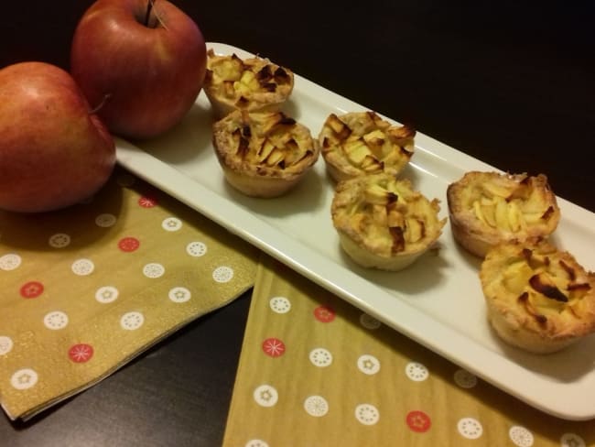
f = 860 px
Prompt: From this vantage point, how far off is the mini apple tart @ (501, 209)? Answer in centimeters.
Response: 49.9 centimeters or so.

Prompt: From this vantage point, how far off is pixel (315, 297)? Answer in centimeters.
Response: 46.5 centimeters or so.

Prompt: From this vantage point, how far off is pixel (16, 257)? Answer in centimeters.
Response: 45.5 centimeters or so.

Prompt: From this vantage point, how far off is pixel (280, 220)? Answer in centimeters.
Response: 50.7 centimeters or so.

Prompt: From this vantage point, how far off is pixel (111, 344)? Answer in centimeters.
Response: 42.8 centimeters or so.

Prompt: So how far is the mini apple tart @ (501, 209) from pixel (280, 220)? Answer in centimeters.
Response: That's roughly 12.9 centimeters.

